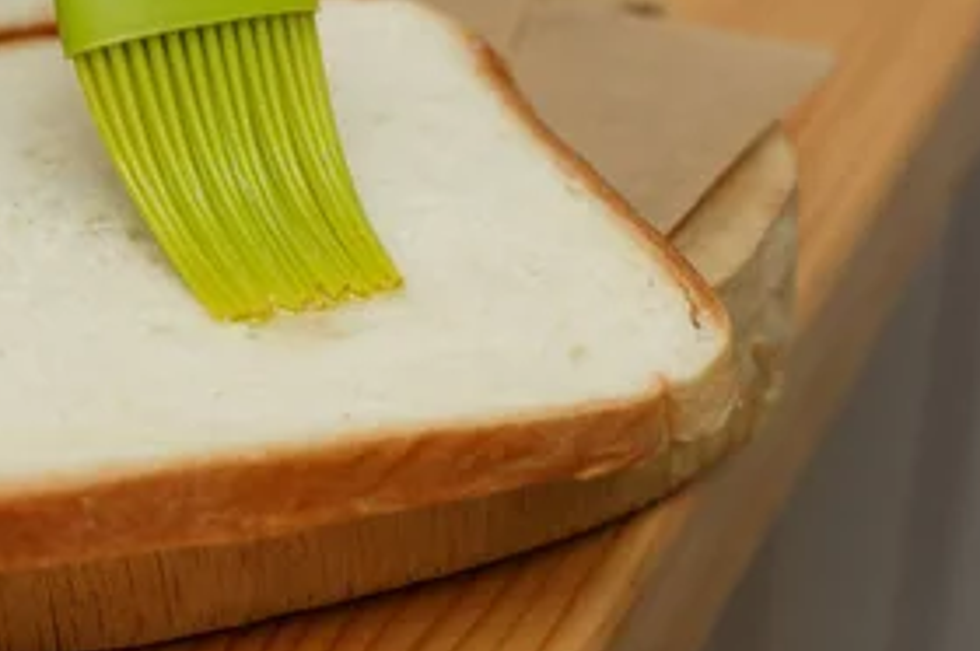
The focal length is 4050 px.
I'd like the real length of the green brush bristle, please. In mm, please. Roughly is fine. Tell me briefly.
Approximately 38 millimetres.
The green brush bristle — how wide is it in reality? In mm, please. Roughly is fine. Tell me briefly.
Just about 26 millimetres.
